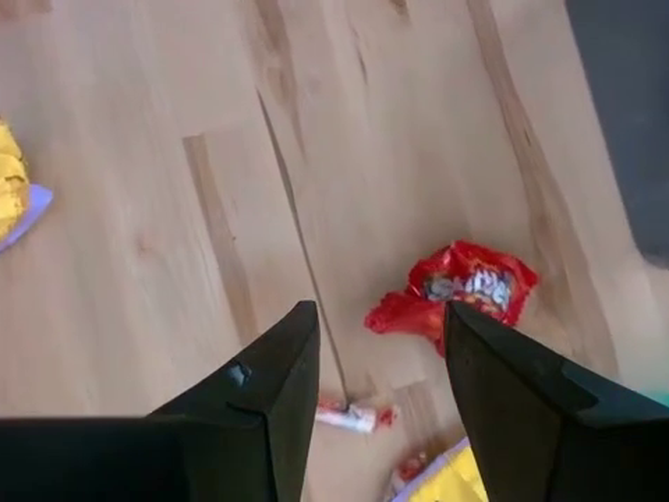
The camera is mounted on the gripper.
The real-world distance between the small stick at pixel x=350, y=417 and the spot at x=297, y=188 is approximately 4.7 inches.
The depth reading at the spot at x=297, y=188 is 9.2 inches.
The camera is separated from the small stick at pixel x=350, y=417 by 9.1 inches.
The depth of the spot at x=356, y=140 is 9.3 inches.
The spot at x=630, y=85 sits 9.2 inches from the camera.
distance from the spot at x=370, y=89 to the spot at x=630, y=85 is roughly 5.4 inches
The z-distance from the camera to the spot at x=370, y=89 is 9.2 inches.
